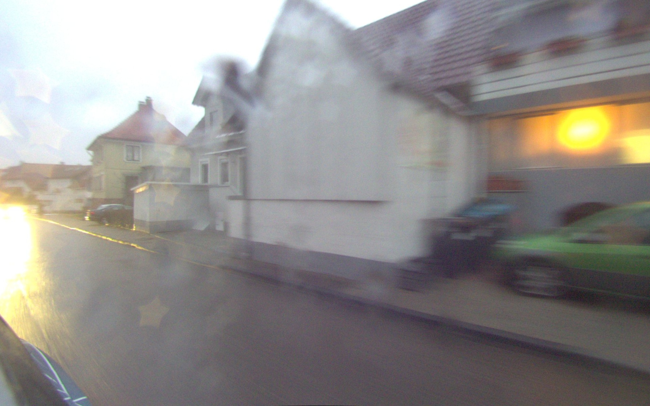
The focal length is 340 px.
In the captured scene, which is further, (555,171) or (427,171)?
(555,171)

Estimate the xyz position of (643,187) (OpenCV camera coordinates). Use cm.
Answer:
(639, -27, 667)

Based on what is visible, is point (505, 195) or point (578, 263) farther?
point (505, 195)

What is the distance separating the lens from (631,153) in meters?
6.82

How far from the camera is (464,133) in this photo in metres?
7.83

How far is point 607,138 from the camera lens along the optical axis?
7.05m

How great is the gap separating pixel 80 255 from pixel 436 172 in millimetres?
11593

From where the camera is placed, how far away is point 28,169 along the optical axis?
78916 millimetres

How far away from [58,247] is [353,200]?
44.3ft

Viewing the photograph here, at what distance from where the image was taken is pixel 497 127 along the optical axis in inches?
328

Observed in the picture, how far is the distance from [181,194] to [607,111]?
1671cm

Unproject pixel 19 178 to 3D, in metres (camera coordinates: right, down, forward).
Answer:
(-67.29, -4.99, 75.66)

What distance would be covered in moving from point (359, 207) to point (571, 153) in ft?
16.9

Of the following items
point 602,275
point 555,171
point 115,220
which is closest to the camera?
point 602,275

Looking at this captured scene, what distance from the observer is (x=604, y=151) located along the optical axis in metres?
7.07

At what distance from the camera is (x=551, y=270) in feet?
16.0

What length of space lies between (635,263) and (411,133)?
3444 millimetres

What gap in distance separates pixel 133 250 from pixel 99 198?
28.2 metres

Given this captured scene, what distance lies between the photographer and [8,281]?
7.19 m

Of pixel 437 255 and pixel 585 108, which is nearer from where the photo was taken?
pixel 437 255

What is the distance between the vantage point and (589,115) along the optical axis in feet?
23.7

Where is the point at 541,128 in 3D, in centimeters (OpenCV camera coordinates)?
(516, -168, 787)

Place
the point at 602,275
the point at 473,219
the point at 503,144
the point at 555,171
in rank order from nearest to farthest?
the point at 602,275 → the point at 473,219 → the point at 555,171 → the point at 503,144
